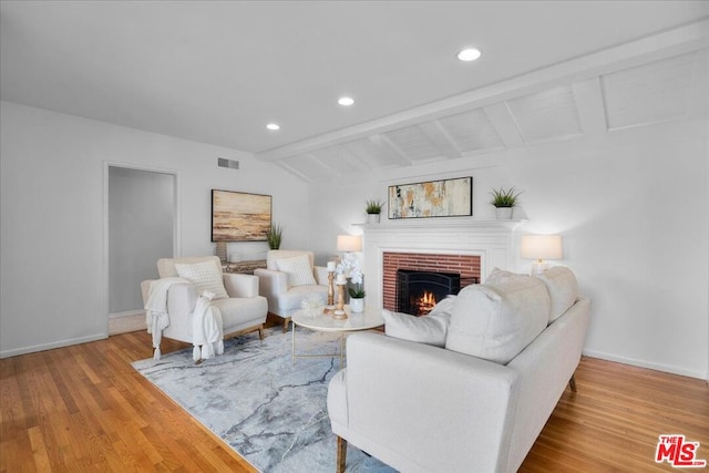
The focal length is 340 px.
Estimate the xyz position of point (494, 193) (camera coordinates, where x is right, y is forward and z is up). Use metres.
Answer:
(1.62, 3.96, 0.50)

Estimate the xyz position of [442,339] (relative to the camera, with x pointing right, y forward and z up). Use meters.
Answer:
(0.40, 1.54, -0.46)

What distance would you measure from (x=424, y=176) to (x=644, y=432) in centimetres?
330

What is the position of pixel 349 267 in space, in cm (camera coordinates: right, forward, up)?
(-5, 311, -28)

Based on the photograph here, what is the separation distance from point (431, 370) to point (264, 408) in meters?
1.49

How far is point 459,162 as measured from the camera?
4.26 meters

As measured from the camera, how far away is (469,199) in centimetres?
419

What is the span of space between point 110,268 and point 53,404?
2.91 m

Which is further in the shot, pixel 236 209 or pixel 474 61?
pixel 236 209

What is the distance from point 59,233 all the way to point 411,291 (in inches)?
162

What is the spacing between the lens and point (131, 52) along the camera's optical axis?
2.42 metres

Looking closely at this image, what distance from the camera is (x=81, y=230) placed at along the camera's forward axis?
3.76 meters

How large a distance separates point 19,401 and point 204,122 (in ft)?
9.65

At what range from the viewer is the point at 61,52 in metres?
2.43

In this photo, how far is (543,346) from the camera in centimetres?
152

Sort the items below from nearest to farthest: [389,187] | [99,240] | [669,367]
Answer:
[669,367], [99,240], [389,187]

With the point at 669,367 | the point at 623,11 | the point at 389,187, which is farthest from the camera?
the point at 389,187

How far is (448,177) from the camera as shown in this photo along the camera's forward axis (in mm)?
4379

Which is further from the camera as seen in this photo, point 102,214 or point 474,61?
point 102,214

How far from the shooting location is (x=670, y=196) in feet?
9.77

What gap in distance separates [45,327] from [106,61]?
2.79 m

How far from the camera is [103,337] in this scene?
3887 mm

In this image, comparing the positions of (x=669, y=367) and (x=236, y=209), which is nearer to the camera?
(x=669, y=367)
